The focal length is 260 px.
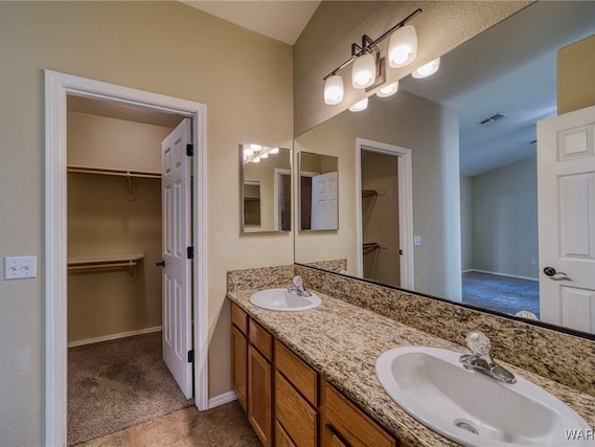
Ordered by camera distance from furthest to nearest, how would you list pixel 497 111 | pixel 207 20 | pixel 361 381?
1. pixel 207 20
2. pixel 497 111
3. pixel 361 381

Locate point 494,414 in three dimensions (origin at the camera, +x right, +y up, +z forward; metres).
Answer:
(0.60, -0.58, 0.81)

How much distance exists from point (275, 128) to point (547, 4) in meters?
1.59

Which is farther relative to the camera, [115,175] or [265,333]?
[115,175]

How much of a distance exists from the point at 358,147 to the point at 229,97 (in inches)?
40.3

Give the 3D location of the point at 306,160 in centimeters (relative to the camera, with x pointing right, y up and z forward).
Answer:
(7, 51, 210)

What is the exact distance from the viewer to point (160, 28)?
1.66m

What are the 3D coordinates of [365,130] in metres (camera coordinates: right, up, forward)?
(0.42, 0.58, 1.63)

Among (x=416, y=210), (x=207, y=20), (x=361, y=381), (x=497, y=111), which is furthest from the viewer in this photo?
(x=207, y=20)

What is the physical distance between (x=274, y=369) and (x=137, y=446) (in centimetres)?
105

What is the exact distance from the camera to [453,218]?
4.02ft

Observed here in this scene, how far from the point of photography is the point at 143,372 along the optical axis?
90.0 inches

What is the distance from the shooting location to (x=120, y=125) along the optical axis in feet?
9.55

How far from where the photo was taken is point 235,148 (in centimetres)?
194

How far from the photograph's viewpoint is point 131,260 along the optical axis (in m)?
2.86

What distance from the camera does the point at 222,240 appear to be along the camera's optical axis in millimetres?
1891

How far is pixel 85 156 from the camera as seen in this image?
2.71 metres

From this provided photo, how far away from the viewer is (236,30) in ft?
6.38

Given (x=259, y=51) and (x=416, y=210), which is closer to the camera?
(x=416, y=210)

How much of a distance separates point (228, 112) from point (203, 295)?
1.34 meters

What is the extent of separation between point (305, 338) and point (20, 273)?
1488 mm

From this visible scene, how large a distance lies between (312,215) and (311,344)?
1.16 metres
